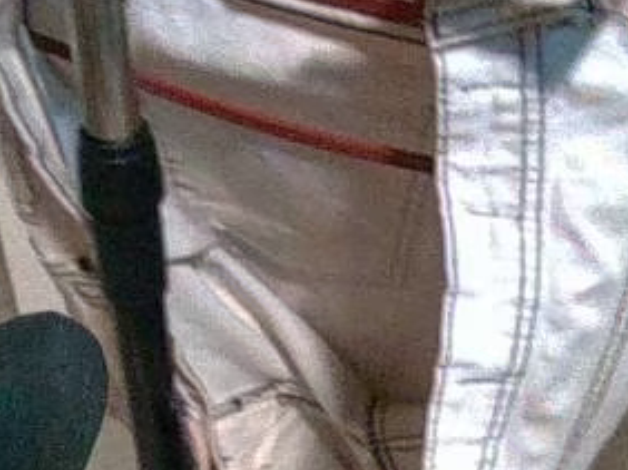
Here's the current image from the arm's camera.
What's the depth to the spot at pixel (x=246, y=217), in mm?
437 mm
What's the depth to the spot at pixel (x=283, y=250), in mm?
448 mm
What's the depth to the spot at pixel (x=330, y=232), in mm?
428 mm
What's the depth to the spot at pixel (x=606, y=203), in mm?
305 mm
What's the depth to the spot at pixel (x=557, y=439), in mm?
331 mm
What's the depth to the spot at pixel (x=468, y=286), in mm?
304 mm
